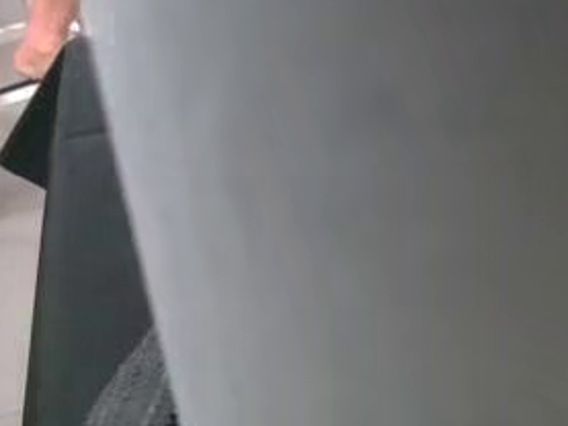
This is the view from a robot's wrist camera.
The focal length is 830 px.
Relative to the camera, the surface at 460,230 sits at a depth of 49 mm.
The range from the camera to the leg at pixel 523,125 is 45 mm.
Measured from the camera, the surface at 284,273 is 55 mm away.
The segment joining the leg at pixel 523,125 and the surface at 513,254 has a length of 8 mm.
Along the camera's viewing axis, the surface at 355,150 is 49 mm out.
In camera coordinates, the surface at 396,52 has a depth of 45 mm.
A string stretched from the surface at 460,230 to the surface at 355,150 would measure 8 mm.
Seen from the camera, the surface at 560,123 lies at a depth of 45 mm.
